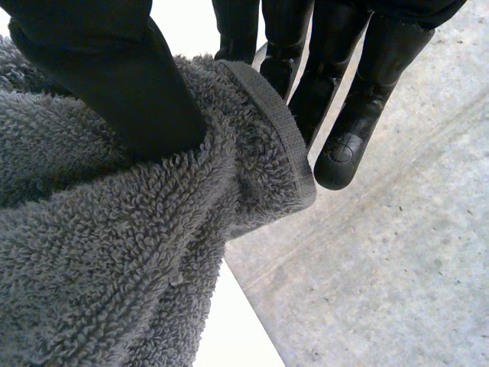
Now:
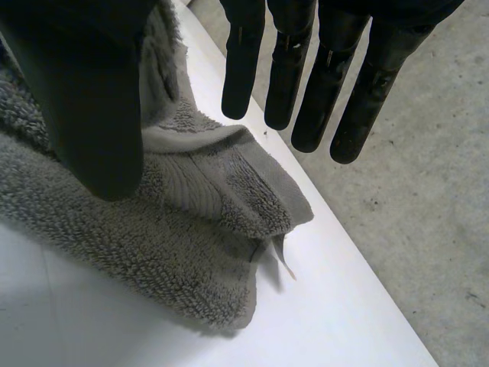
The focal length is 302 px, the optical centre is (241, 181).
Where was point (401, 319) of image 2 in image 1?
out of view
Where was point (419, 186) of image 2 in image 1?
[348, 342]
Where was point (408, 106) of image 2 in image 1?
[337, 270]
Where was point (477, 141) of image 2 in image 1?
[389, 308]
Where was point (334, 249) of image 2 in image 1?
out of view
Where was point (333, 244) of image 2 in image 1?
out of view
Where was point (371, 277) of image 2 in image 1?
out of view
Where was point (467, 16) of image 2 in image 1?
[374, 204]
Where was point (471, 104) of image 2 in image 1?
[382, 276]
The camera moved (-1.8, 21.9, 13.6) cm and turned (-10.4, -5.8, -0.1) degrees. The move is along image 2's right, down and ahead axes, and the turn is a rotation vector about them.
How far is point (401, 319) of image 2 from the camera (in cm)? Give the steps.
Match in image 1: out of view, so can't triangulate
Depth by eye ≈ 49.8 cm
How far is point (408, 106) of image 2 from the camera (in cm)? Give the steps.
Match in image 1: (337, 270)
Lens distortion: small
Corrected for the turn = (337, 270) rotated by (10.4, 5.8, 0.1) degrees = (368, 215)
Disparity in y = 215 - 106 = 109 px
Pixels from centre = 215 - 181 = 34 px
Depth = (focal length × move down - pixels from centre × move ahead) / disparity = (302 × 21.9 - 34 × 13.6) / 109 = (6613.8 - 462.4) / 109 = 6151.4 / 109 = 56.4 cm
